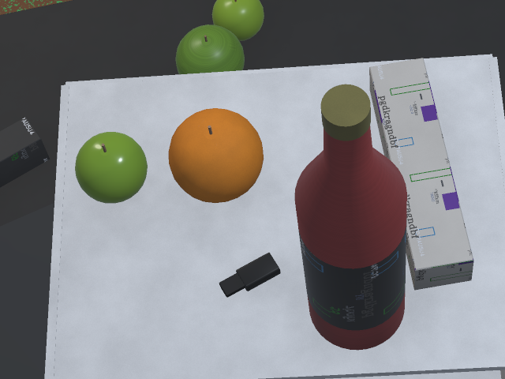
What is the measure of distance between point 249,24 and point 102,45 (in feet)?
0.628

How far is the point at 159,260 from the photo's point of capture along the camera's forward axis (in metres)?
1.124

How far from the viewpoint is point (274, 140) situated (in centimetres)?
116.8

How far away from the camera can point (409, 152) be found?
3.632ft

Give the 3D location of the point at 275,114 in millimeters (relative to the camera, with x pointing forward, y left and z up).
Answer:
(1181, -20, 65)

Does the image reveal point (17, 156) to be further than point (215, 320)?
Yes

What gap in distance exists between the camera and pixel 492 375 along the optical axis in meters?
1.242

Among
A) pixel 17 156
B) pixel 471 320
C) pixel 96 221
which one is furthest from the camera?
pixel 17 156

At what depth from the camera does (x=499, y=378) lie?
4.069ft

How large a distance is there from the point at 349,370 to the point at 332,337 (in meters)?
0.029

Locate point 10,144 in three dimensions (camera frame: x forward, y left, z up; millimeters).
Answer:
(1574, 278, 51)

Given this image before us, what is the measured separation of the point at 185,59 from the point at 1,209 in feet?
0.906

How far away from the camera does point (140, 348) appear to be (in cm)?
108.9

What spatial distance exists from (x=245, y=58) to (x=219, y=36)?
0.078m

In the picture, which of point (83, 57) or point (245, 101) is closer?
point (245, 101)

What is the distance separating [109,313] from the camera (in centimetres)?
110.6

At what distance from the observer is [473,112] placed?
45.83 inches
